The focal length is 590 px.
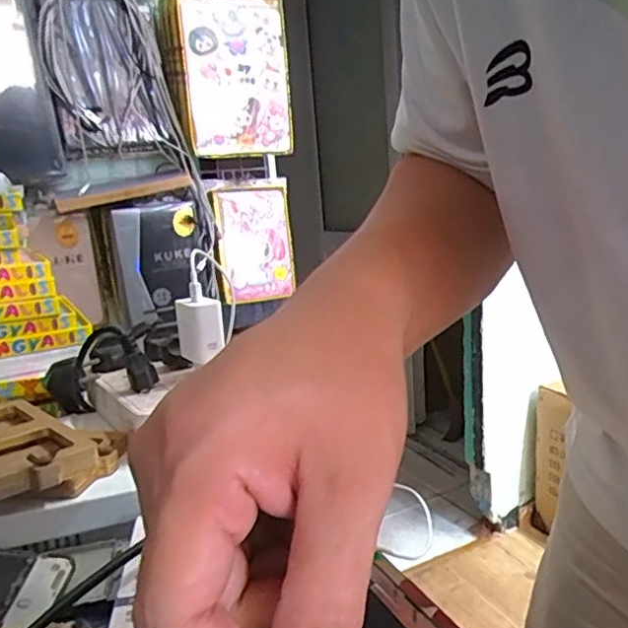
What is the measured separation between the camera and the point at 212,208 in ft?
3.735

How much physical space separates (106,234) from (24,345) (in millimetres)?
448

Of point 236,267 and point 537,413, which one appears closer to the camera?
point 236,267

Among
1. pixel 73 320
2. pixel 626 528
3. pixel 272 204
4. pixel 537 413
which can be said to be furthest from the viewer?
pixel 537 413

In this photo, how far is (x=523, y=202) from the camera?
276mm

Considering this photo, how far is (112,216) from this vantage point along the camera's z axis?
1026mm

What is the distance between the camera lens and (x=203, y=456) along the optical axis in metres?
0.161

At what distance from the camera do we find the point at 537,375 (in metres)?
1.699

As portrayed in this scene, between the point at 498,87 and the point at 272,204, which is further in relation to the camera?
the point at 272,204

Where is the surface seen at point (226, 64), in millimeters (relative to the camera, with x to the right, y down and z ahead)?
(-153, -438, 1067)

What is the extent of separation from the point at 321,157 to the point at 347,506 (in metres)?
2.853

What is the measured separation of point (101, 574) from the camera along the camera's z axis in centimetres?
34.1

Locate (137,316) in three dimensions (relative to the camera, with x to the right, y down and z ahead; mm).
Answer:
(-317, 6, 1087)

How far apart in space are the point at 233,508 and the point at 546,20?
0.695 feet

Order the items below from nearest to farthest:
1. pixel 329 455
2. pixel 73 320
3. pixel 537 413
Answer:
pixel 329 455 → pixel 73 320 → pixel 537 413

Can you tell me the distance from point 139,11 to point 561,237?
1027 millimetres

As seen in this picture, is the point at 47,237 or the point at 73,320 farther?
the point at 47,237

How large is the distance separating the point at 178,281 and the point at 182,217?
0.372ft

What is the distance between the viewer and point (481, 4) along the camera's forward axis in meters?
0.251

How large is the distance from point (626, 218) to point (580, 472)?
31.4 centimetres

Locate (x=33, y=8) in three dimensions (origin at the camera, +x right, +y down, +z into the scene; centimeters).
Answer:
(-43.7, -47.6, 96.6)

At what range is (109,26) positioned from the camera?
3.398ft

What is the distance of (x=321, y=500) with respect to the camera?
0.168 meters
